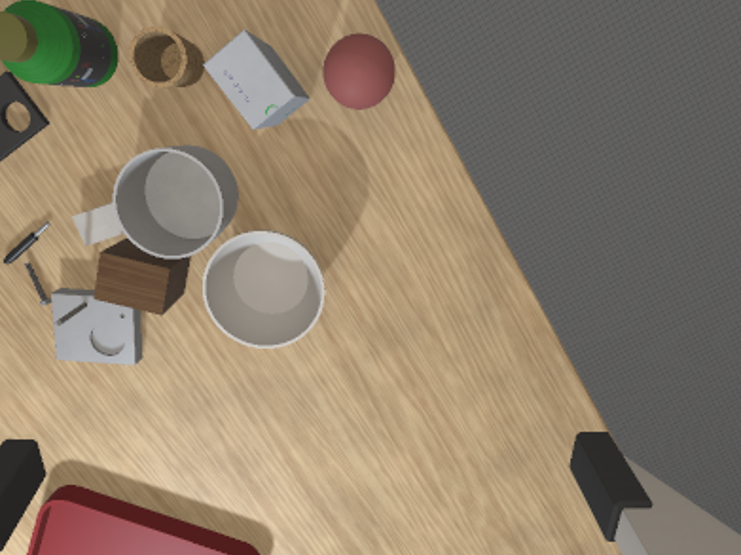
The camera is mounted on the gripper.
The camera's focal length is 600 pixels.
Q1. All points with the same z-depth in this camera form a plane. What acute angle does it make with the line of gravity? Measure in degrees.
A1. 74°

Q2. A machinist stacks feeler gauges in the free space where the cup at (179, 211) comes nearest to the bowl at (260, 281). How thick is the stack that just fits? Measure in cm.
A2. 0.7 centimeters

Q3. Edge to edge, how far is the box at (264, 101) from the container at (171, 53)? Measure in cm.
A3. 2.6 centimeters

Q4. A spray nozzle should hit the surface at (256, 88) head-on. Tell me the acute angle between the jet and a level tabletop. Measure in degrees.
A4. 90°

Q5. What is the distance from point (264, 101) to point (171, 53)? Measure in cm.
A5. 14.7 centimeters

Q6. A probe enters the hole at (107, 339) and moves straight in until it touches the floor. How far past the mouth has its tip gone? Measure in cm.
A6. 0.4 centimeters

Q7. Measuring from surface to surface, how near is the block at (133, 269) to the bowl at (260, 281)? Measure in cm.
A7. 2.4 centimeters

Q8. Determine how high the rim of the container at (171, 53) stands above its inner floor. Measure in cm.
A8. 5.4 centimeters

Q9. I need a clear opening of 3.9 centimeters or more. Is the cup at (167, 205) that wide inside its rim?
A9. yes

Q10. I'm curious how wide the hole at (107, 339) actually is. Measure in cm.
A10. 3.3 centimeters

